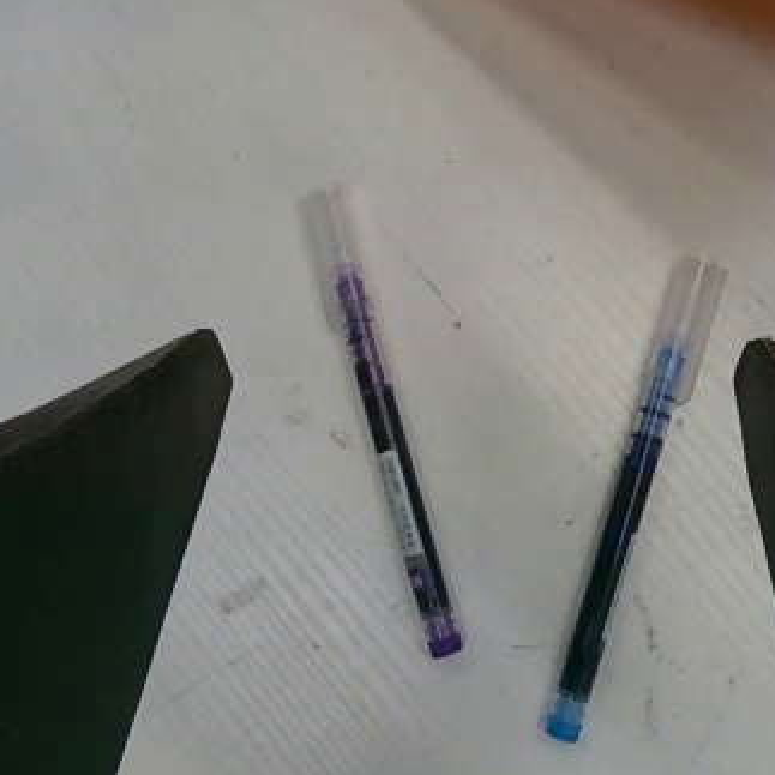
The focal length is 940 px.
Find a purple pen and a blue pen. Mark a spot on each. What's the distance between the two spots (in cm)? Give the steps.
Purple pen: at (329, 207), depth ~ 29.6 cm
Blue pen: at (697, 284), depth ~ 28.9 cm
Offset in the image plane ~ 11.6 cm
Depth offset = 29.6 - 28.9 = 0.7 cm
Total distance = sqrt(offset in the image plane**2 + depth offset**2) = sqrt(11.6**2 + 0.7**2) = 11.6 cm
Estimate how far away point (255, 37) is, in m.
0.31
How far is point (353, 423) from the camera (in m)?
0.28
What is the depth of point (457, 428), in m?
0.28
